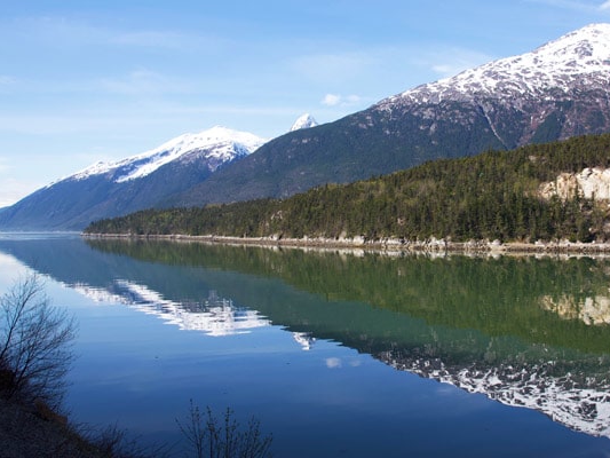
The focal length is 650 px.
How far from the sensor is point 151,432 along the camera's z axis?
1570cm

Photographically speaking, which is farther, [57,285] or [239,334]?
[57,285]

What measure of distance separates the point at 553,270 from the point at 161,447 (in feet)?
173

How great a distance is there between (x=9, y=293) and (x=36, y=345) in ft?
94.9

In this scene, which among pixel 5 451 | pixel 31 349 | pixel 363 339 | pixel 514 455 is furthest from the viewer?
pixel 363 339

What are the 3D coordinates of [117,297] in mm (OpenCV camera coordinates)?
(-12739, 4663, 45485)

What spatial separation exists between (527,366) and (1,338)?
19.0 metres

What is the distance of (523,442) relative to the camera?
14170mm

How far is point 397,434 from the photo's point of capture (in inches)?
591

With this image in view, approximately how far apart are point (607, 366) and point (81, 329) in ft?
77.1

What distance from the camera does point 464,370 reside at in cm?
2106

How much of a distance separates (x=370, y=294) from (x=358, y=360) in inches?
827

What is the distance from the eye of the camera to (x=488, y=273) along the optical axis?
5890cm

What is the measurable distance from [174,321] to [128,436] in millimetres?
18684

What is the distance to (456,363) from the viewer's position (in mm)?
22140

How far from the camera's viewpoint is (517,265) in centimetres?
6768

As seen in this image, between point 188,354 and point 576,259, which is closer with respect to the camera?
point 188,354

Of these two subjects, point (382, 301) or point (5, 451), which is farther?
point (382, 301)

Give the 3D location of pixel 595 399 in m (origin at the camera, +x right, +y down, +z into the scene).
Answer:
(8.03, 4.71, 17.21)

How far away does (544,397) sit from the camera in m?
17.5

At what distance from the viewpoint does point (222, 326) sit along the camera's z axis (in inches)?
1236

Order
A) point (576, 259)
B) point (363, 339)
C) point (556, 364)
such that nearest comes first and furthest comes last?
point (556, 364) → point (363, 339) → point (576, 259)

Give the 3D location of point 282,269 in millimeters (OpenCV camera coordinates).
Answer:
(-2322, 4252, 67874)
